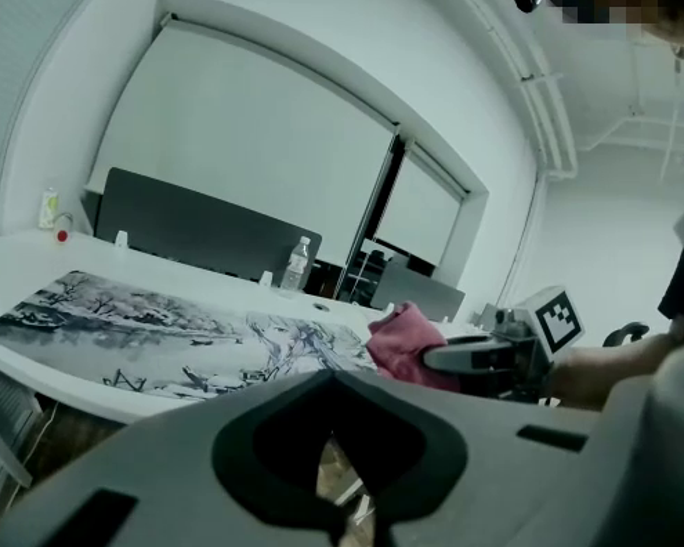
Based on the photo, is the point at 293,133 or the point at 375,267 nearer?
the point at 293,133

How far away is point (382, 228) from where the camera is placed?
1.247 m

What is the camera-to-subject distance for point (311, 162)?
888 millimetres

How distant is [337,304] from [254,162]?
0.713m

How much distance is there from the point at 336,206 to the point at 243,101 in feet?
2.101

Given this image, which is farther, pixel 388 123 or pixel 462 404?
pixel 388 123

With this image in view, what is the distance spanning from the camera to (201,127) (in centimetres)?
63.6

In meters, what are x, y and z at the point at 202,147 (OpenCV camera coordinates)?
(-0.559, -0.514, 0.665)

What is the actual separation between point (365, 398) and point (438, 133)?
53.74 inches

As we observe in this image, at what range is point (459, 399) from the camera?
0.227ft

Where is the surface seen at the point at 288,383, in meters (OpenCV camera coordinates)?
(-0.025, 0.051, 0.089)

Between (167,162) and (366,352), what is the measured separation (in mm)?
1013

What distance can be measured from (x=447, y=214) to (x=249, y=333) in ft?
5.189

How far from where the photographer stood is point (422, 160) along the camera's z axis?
4.078 feet

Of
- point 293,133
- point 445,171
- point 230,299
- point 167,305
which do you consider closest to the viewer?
point 167,305

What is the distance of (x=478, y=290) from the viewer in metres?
1.677

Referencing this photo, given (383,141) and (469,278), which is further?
(469,278)

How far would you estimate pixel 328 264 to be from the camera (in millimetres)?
1194

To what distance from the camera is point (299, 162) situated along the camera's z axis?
864 millimetres

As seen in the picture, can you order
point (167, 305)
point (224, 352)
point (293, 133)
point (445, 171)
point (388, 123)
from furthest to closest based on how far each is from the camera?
point (445, 171) > point (388, 123) > point (293, 133) > point (167, 305) > point (224, 352)

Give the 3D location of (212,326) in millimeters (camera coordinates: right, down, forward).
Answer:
(-274, 114, 391)

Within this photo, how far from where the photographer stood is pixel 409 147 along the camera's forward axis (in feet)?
3.754

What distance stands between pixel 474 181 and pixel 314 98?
123.0 centimetres
